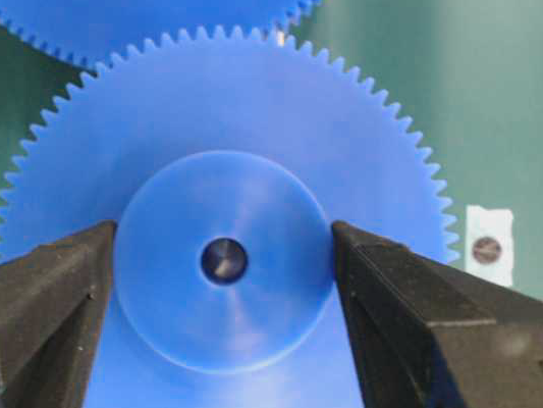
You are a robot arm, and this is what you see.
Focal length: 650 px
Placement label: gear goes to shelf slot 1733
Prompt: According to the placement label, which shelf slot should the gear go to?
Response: The gear should go to shelf slot 1733.

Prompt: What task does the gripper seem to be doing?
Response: Handling or assembling gears

Prompt: From this vantage point, how far off is pixel 246,207 (mm)?
Response: 151 mm.

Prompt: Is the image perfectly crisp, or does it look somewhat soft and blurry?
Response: Somewhat soft and blurry

Prompt: Distance of pixel 68,278 relative to the spot at pixel 231,106 (mm)?
Response: 63 mm.

Prompt: i need the depth for the spot at pixel 231,106
(Unit: mm)
Response: 159 mm.

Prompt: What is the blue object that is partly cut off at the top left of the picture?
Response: A toothed gear

